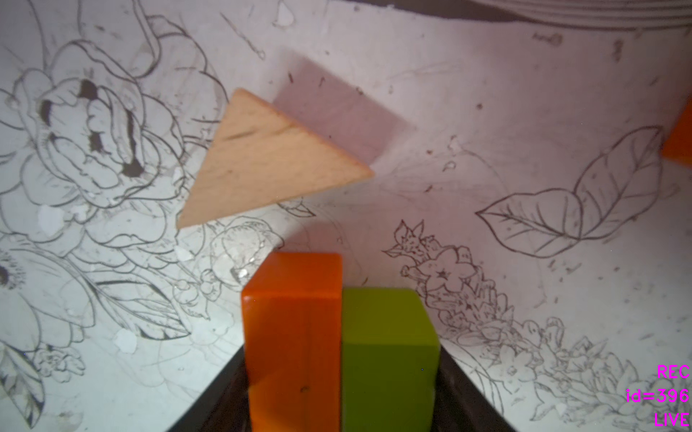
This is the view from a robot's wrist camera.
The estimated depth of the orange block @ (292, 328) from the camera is 7.1 cm.
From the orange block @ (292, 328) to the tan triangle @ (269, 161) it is 4.5 cm.
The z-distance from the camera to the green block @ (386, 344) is 7.2 cm.
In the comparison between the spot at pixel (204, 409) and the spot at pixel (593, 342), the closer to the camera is the spot at pixel (204, 409).
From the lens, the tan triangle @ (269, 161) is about 6.3 cm away.
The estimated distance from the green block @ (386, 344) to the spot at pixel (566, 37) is 10.9 cm.
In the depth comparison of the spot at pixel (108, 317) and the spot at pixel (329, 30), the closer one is the spot at pixel (329, 30).
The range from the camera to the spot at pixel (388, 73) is 8.4 cm.
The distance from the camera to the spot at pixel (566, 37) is 8.0 cm.
